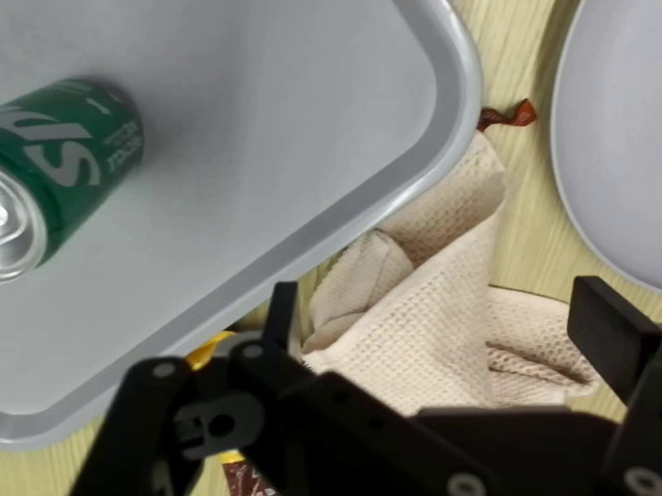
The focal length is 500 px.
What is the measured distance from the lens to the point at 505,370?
327 mm

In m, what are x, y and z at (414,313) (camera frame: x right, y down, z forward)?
(0.043, 0.033, 0.258)

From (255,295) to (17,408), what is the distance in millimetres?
208

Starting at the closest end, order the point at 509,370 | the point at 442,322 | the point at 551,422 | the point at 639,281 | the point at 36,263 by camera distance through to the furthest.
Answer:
the point at 551,422 < the point at 36,263 < the point at 442,322 < the point at 639,281 < the point at 509,370

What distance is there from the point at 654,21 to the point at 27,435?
458 millimetres

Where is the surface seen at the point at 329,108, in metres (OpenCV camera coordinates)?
(-0.001, -0.073, 0.262)

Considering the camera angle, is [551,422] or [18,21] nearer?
[551,422]

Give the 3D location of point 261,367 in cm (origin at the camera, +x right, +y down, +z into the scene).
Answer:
(-1.5, 2.5, 10.7)

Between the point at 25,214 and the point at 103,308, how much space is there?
0.521ft

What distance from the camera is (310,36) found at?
0.246 metres

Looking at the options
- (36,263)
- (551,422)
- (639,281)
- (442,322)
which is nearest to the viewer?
(551,422)

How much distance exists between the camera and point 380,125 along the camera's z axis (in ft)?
0.876

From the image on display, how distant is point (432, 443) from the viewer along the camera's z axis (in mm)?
77

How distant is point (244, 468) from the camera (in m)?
0.352

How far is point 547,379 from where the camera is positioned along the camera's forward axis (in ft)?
1.040

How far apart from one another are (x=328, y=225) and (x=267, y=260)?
0.044 metres

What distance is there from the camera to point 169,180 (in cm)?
28.1

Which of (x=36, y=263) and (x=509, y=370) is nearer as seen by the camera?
(x=36, y=263)

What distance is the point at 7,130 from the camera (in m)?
0.182

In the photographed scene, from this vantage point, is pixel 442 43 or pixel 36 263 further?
pixel 442 43

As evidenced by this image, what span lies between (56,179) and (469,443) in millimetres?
170

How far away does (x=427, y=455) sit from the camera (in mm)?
75

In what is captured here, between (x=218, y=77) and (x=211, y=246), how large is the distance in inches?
3.86
